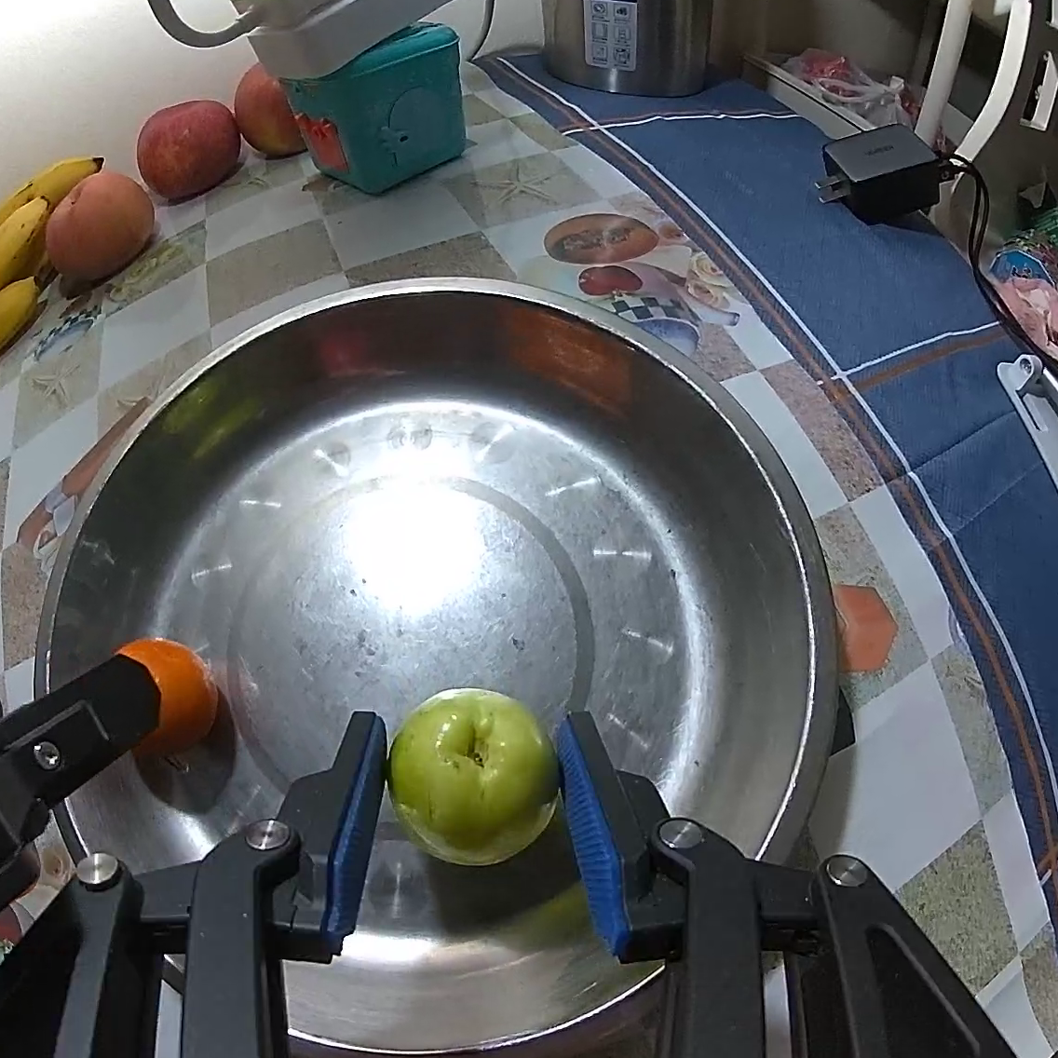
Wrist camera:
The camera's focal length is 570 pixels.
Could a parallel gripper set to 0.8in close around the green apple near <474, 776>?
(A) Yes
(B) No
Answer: (B) No
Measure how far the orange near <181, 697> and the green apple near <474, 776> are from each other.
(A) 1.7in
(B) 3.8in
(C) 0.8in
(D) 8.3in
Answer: (B) 3.8in
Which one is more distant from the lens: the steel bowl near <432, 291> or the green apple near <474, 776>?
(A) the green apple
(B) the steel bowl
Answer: (B) the steel bowl
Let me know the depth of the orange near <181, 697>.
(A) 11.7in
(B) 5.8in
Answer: (B) 5.8in
